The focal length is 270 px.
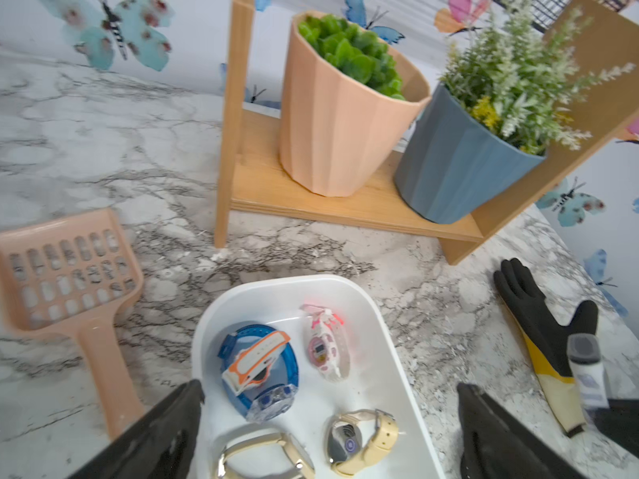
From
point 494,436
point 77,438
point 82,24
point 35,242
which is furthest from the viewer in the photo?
point 82,24

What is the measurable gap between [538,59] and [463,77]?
63mm

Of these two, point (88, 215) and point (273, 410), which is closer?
point (273, 410)

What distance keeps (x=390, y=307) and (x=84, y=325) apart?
1.010ft

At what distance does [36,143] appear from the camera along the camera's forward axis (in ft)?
1.003

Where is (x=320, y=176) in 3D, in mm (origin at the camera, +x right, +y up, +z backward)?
(1, 59, -274)

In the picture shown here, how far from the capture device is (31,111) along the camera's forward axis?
12.87 inches

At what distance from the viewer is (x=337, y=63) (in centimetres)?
22.7

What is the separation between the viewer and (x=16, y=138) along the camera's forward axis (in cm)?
30.2

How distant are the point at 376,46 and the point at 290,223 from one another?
0.211m

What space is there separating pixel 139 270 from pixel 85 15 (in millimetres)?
364

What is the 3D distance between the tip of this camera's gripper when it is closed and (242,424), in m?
0.174

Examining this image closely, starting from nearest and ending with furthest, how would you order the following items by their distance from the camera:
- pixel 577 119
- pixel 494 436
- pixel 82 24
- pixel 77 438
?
pixel 494 436 → pixel 77 438 → pixel 577 119 → pixel 82 24

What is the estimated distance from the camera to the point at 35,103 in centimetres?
33.5

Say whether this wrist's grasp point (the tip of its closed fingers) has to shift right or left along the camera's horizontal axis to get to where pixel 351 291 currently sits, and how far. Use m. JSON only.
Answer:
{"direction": "right", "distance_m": 0.030}

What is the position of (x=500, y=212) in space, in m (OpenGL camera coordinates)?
(0.248, 0.034, -0.360)

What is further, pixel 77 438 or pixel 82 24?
pixel 82 24

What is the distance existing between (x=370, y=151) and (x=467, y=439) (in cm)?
21.5

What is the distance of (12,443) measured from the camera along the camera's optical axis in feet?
0.597

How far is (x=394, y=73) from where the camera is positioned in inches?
9.57

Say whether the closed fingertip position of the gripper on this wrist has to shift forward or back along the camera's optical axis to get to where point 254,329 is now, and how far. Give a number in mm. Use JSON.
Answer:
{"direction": "forward", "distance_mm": 159}

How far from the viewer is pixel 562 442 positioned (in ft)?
1.053

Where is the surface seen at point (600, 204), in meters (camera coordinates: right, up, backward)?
(0.679, 0.079, -0.627)

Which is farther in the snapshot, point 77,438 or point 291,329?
point 291,329

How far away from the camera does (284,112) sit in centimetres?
25.9

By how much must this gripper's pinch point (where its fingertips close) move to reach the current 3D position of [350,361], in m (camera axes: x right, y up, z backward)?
(0.031, -0.070, -0.188)

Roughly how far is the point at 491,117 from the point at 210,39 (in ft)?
1.374
